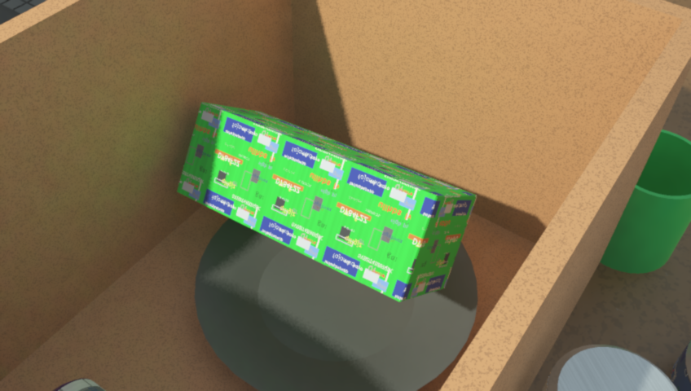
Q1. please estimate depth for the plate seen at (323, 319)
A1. approx. 49.8 cm

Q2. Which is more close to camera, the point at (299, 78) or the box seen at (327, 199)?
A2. the box seen at (327, 199)

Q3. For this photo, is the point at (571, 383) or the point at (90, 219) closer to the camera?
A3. the point at (571, 383)

